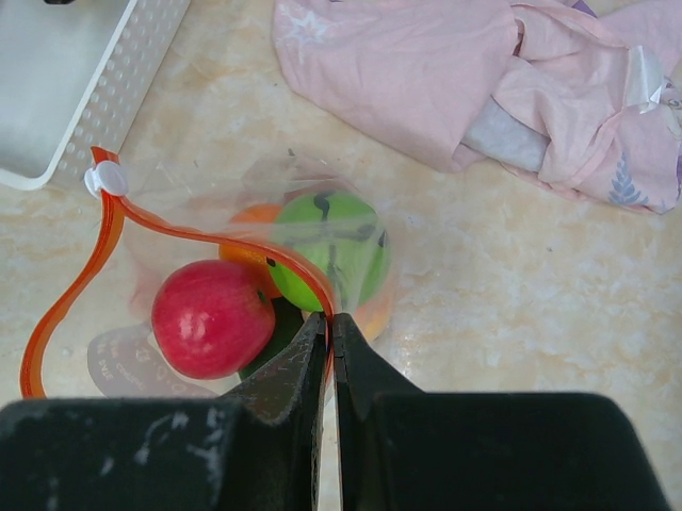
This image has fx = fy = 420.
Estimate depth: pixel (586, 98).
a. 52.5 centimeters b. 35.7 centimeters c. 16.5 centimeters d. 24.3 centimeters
b.
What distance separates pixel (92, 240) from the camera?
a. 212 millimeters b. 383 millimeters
b.
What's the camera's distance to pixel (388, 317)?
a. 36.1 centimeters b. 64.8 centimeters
a.
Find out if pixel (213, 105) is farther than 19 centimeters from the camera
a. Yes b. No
a.
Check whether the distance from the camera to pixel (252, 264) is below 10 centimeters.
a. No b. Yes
a.
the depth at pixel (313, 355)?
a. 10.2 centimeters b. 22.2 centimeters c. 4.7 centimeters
a.
